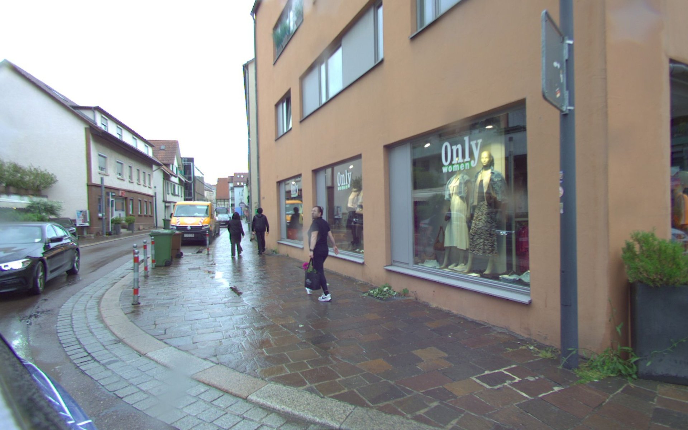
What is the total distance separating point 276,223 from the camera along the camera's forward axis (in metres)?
13.7

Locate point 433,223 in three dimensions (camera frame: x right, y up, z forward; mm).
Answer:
(1938, -196, 7323)

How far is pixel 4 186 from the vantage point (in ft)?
65.2

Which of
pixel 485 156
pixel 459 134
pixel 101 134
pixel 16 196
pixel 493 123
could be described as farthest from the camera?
pixel 101 134

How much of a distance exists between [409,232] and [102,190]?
82.9 feet

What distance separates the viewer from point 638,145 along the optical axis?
3.35 m

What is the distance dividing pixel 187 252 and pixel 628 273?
1564 centimetres

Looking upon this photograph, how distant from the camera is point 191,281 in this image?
1789 centimetres

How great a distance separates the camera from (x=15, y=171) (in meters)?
20.2

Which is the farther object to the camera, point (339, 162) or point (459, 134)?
point (339, 162)

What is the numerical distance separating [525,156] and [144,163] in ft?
129

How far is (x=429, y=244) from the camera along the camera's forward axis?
676 cm

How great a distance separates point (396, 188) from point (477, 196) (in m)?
1.59

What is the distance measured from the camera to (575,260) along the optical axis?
349 centimetres

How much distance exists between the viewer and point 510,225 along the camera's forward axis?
17.2 ft

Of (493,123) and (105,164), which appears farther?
(105,164)

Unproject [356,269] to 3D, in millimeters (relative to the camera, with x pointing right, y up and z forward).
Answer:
(377, -1188, 7820)

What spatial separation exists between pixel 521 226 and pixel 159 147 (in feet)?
168

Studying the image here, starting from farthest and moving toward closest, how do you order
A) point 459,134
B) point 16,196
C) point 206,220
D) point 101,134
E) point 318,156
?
point 101,134, point 16,196, point 206,220, point 318,156, point 459,134

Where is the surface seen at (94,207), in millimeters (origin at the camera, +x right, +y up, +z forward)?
(-16586, 436, 24306)

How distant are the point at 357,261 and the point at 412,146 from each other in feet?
9.19

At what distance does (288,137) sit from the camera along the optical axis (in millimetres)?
12105

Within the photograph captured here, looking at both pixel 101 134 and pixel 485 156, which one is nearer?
pixel 485 156
